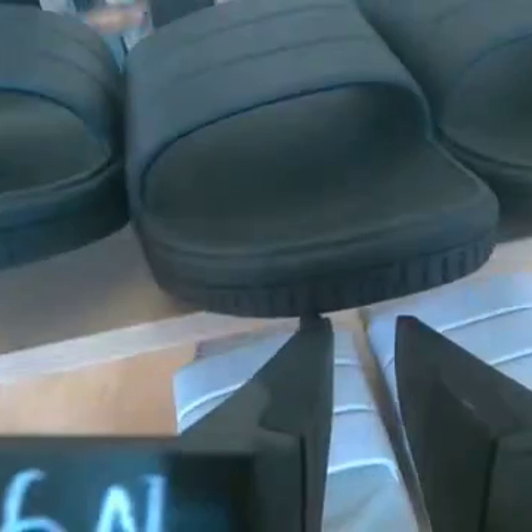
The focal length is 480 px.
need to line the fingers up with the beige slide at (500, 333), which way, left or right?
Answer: right
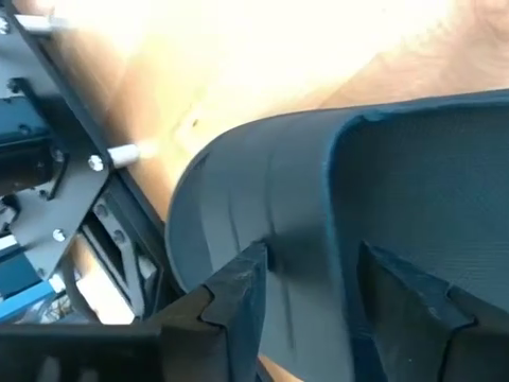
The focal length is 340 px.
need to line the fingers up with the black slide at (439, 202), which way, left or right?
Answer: right
